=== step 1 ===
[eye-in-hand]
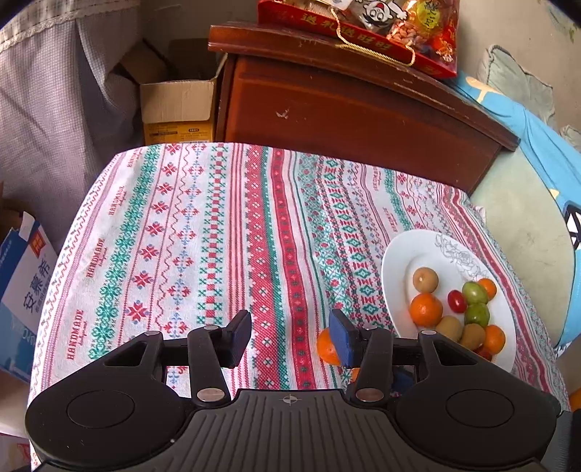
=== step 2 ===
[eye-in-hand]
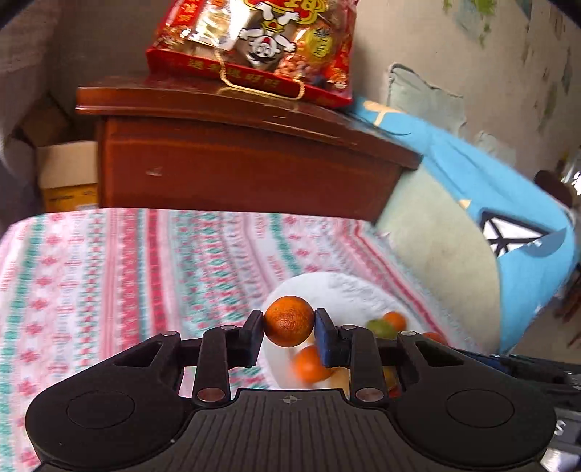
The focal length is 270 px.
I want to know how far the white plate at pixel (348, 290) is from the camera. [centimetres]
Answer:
31.7
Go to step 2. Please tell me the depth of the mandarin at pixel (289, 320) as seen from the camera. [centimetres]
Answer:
13.6
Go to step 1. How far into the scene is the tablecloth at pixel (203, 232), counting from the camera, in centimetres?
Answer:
24.3
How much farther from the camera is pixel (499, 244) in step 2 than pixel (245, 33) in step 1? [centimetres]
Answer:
9.3
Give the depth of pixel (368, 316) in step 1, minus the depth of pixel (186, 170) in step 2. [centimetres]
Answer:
-6.2
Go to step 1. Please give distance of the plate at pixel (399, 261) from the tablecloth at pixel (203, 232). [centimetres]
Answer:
19.7
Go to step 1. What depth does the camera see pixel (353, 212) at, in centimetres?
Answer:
30.4
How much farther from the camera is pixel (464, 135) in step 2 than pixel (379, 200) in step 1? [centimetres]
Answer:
44.6
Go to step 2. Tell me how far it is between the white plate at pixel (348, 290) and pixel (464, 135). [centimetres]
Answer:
87.9
